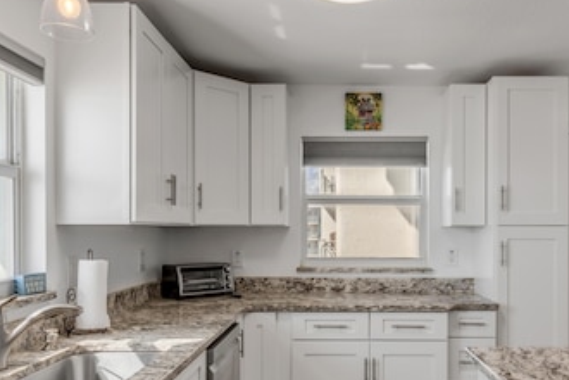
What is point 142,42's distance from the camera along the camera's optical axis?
2.32m

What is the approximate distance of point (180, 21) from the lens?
2.60 meters

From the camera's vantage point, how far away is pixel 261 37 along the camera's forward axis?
2.75m

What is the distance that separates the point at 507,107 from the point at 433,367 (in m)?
1.65

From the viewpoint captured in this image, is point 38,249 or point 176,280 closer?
point 38,249

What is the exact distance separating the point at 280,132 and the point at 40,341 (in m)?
1.90

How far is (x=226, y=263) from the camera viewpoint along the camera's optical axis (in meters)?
3.56

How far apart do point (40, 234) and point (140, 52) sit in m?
0.87

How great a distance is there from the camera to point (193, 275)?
10.8ft

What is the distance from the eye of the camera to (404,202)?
3559 millimetres

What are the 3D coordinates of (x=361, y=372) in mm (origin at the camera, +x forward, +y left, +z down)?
(2826, -462, 1085)

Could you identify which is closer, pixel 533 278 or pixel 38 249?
pixel 38 249

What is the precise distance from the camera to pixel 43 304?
207 centimetres

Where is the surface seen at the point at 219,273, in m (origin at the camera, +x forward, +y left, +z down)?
(3.39, 0.42, 0.58)

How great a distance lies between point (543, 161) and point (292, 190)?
1.69m

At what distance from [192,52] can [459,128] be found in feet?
5.63

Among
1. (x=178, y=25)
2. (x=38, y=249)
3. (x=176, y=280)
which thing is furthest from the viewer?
(x=176, y=280)

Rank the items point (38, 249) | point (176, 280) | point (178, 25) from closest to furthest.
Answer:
1. point (38, 249)
2. point (178, 25)
3. point (176, 280)

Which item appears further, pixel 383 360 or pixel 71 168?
pixel 383 360

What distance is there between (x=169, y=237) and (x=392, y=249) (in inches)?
63.2

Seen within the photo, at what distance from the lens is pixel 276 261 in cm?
358

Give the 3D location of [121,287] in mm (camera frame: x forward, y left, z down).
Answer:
(2816, 880, 549)

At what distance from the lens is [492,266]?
9.64 ft
